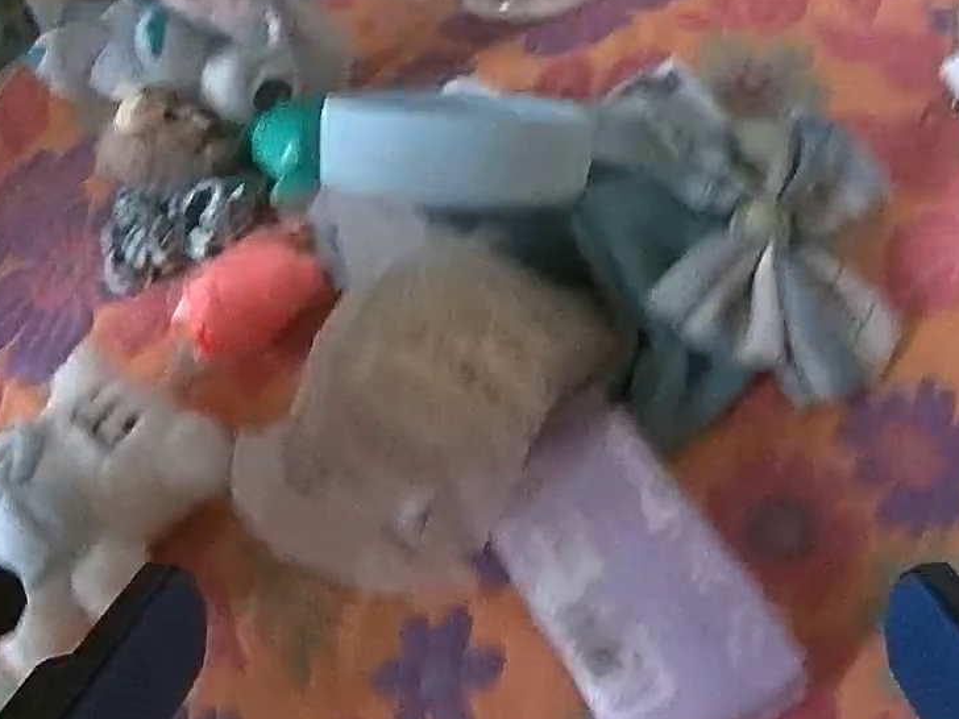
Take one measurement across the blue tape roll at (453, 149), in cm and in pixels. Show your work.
Physical size ~ 6.3 cm
Opposite edges: (319, 150), (592, 150)
Size in the image = 592 - 319 = 273 px
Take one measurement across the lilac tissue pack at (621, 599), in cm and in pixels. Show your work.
Physical size ~ 4.0 cm
Opposite edges: (549, 643), (721, 540)
Size in the image = sqrt((721 - 549)**2 + (643 - 540)**2) = 200 px
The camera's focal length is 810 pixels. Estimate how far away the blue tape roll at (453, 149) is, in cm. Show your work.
Distance = focal length * physical size / size in the image = 810 * 6.3 / 273 = 18.7 cm
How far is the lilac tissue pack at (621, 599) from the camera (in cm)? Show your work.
Distance = focal length * physical size / size in the image = 810 * 4.0 / 200 = 16.2 cm
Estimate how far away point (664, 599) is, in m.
0.15
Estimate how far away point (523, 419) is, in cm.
17.1
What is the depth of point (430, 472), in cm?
16.0
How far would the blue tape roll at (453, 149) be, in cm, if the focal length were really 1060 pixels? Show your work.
Distance = focal length * physical size / size in the image = 1060 * 6.3 / 273 = 24.5 cm
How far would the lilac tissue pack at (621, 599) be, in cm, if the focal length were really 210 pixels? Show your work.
Distance = focal length * physical size / size in the image = 210 * 4.0 / 200 = 4.2 cm
